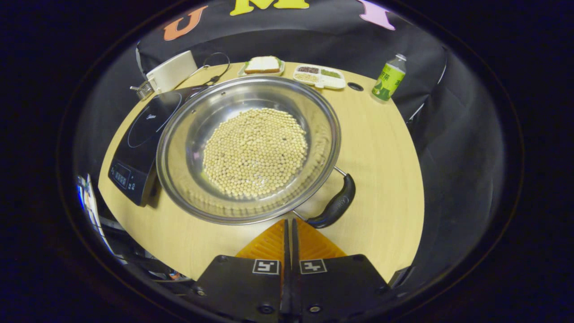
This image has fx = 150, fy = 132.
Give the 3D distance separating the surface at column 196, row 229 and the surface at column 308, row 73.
53.4 centimeters.
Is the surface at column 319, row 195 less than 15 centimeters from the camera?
No.
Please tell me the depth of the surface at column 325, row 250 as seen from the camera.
8.5 centimeters.
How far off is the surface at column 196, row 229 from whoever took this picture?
18.2 centimeters.
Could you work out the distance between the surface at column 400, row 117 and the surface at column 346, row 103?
19.1 centimeters.
